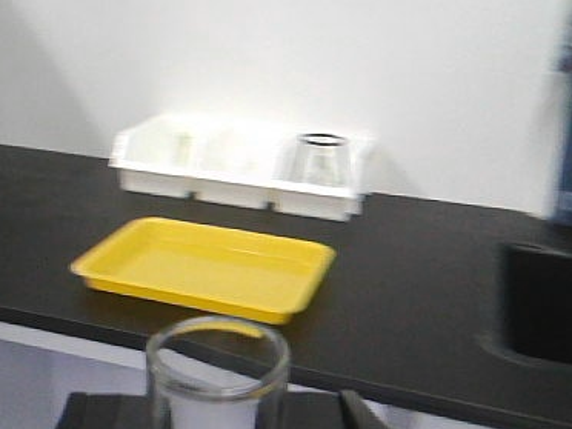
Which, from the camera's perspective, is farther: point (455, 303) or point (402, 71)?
point (402, 71)

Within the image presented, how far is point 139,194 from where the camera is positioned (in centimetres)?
147.0

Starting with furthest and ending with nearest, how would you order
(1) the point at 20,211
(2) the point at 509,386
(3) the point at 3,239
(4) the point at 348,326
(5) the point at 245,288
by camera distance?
(1) the point at 20,211 → (3) the point at 3,239 → (5) the point at 245,288 → (4) the point at 348,326 → (2) the point at 509,386

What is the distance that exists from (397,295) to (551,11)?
0.642 meters

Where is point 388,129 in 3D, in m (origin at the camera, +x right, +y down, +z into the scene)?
(0.200, -0.167, 1.546)

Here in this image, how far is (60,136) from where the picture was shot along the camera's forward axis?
1.720 metres

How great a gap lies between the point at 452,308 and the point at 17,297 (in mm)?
603

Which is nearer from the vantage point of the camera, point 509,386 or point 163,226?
point 509,386

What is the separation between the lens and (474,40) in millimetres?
1461

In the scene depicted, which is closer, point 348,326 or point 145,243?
point 348,326

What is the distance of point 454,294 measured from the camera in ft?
3.709

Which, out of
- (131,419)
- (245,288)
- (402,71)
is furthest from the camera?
(402,71)

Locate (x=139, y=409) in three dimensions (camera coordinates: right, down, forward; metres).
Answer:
(-0.021, 0.028, 0.107)

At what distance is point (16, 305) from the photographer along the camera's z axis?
98.7cm

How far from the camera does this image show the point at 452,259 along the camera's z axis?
1261 mm

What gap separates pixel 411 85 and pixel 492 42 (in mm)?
160

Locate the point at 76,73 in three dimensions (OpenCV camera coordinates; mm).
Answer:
(-464, -314, 1663)

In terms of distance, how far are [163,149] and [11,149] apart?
388mm

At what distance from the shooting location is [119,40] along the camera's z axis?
161.9 cm

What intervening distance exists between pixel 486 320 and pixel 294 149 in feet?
1.817

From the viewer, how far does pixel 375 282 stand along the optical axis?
115.3 centimetres

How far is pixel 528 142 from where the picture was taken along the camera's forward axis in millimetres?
1493

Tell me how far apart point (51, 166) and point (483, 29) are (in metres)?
0.908
